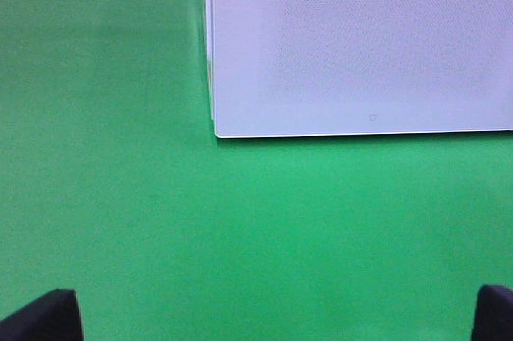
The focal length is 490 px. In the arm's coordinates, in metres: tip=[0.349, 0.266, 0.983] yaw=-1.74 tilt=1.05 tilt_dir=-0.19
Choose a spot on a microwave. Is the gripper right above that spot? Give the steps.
Microwave: at (381, 61)
Spot straight below the gripper: below the picture
Gap right in the picture ≈ 0.110 m
Gap up in the picture ≈ 0.360 m
Picture right, in the arm's axes = (cos(yaw), sin(yaw)) = (cos(-1.74), sin(-1.74)) = (-0.168, -0.986)
Picture up, in the arm's axes = (-sin(yaw), cos(yaw)) = (0.986, -0.168)
Move = gap right × picture right + gap up × picture up = 0.110 × (-0.168, -0.986) + 0.360 × (0.986, -0.168) = (0.336, -0.169) m
New position = tip + move = (0.349, 0.266) + (0.336, -0.169) = (0.685, 0.097) m
Length of the move = √(0.336² + (-0.169)²) = 0.376 m
Lined up (within 0.02 m)? 0.376 ≥ 0.02, so no
